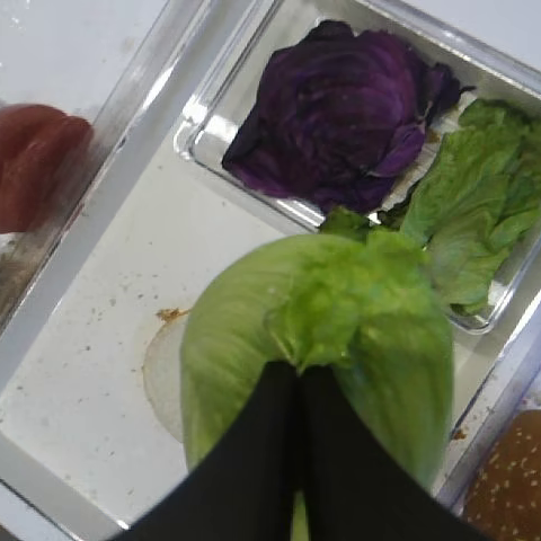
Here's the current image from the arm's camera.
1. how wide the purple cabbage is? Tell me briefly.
Probably around 3.9 inches.
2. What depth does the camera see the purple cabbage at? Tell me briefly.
Maybe 12.0 inches.
